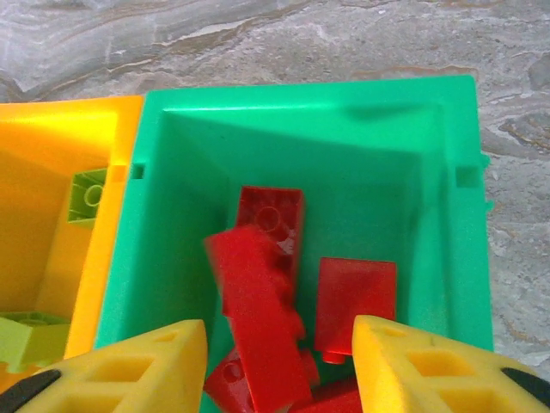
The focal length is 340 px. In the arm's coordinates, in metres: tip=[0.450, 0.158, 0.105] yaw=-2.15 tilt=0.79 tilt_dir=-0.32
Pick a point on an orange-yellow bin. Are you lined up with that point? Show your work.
Orange-yellow bin: at (54, 260)
Going straight down, the gripper lands at: (304, 328)
Error right in the image ≈ -0.167 m
Error up in the image ≈ 0.041 m
Image right, in the arm's axes = (cos(yaw), sin(yaw)) = (cos(-2.15), sin(-2.15)) = (-0.547, -0.837)
Image up, in the arm's axes = (-sin(yaw), cos(yaw)) = (0.837, -0.547)
Move = error right × image right + error up × image up = -0.167 × (-0.547, -0.837) + 0.041 × (0.837, -0.547) = (0.126, 0.117) m
Goal = tip + move = (0.450, 0.158) + (0.126, 0.117) = (0.576, 0.275) m
Distance to move = √(0.126² + 0.117²) = 0.172 m
Lined up (within 0.02 m)? 0.172 ≥ 0.02, so no
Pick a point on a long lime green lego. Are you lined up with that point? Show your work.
Long lime green lego: at (33, 337)
Going straight down, the gripper lands at: (304, 328)
Error right in the image ≈ -0.143 m
Error up in the image ≈ -0.004 m
Image right, in the arm's axes = (cos(yaw), sin(yaw)) = (cos(-2.15), sin(-2.15)) = (-0.547, -0.837)
Image up, in the arm's axes = (-sin(yaw), cos(yaw)) = (0.837, -0.547)
Move = error right × image right + error up × image up = -0.143 × (-0.547, -0.837) + (-0.004) × (0.837, -0.547) = (0.075, 0.122) m
Goal = tip + move = (0.450, 0.158) + (0.075, 0.122) = (0.525, 0.280) m
Distance to move = √(0.075² + 0.122²) = 0.143 m
Lined up (within 0.02 m)? 0.143 ≥ 0.02, so no
